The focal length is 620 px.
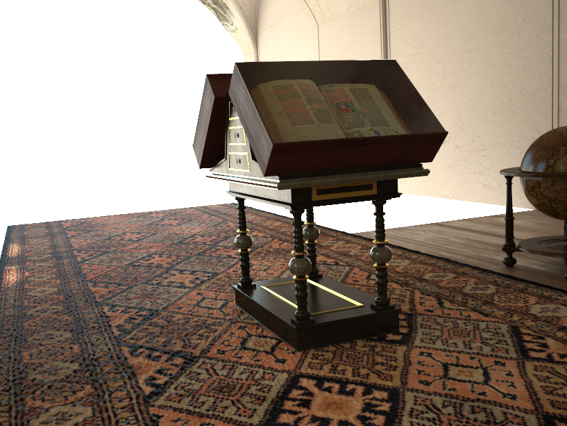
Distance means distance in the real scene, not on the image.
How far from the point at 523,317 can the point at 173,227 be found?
6701 mm

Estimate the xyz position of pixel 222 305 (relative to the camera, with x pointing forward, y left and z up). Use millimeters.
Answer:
(5374, 536, -809)

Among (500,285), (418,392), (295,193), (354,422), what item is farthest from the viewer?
(500,285)

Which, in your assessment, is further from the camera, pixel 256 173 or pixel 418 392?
pixel 256 173

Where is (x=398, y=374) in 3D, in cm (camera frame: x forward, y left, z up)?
(368, -68, -96)

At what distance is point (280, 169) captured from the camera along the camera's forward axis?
12.5ft

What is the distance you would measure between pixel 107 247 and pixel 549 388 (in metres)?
6.63

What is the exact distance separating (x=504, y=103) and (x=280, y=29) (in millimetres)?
9769

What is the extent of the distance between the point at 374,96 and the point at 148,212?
9.12 m

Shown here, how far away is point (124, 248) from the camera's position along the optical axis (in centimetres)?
851

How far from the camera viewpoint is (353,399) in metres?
3.36

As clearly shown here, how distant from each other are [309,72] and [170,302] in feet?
8.31

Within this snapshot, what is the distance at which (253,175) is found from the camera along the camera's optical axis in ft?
14.0

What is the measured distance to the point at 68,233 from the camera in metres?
10.2

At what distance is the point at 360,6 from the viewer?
14.2 meters

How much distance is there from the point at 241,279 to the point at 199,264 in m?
2.02

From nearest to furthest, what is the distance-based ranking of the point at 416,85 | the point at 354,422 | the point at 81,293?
the point at 354,422
the point at 81,293
the point at 416,85

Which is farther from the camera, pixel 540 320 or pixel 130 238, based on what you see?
pixel 130 238

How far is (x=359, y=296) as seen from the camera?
188 inches

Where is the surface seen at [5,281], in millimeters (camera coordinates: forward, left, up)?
(6804, 3117, -764)

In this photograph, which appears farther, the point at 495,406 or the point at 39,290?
the point at 39,290

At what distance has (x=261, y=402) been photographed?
3395 millimetres

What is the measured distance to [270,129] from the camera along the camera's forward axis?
3.71 m
